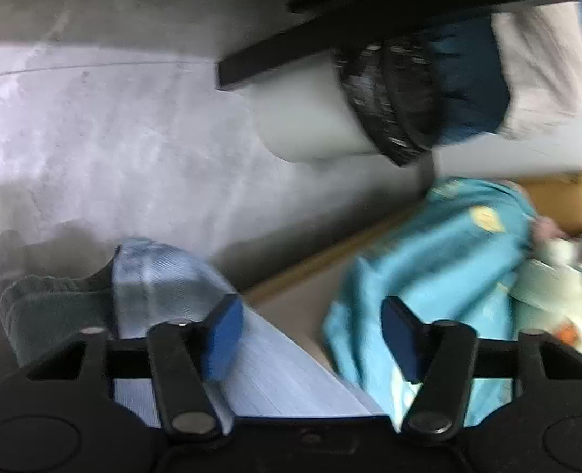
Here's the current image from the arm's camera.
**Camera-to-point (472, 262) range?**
16.0 inches

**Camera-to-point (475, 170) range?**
39.3 inches

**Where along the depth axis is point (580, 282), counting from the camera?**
16.5 inches

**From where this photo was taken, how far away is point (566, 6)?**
16.2 inches

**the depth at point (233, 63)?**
22.2 inches

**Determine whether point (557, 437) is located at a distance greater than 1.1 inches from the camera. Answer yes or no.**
Yes

